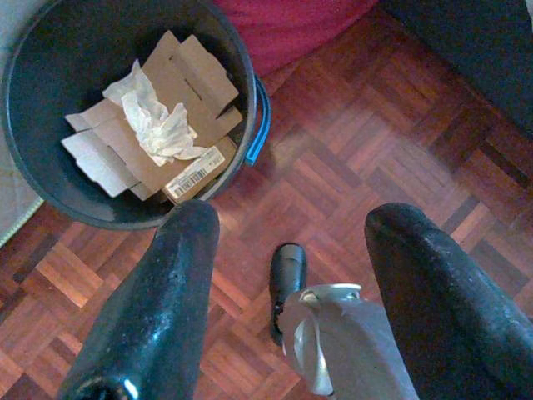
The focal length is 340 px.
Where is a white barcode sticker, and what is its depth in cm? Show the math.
Location: (211, 160)
Edge pixels: (171, 193), (220, 152)
Apparent size = √((220 − 171)² + (193 − 152)²) = 64 px
Physical size ≈ 9.1 cm
Depth = focal length × physical size / apparent size = 340 × 9.1 / 64 = 48.3 cm
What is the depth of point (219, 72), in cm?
44.3
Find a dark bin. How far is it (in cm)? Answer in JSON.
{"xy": [80, 45], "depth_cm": 42.1}
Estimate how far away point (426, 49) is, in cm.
64.1
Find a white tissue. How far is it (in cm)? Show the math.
Location: (163, 133)
Edge pixels: (126, 76), (186, 159)
Apparent size = √((186 − 126)² + (159 − 76)²) = 102 px
Physical size ≈ 15.0 cm
Depth = focal length × physical size / apparent size = 340 × 15.0 / 102 = 50.0 cm
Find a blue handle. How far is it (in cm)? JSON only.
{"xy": [256, 146], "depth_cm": 38.3}
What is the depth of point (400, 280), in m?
0.082
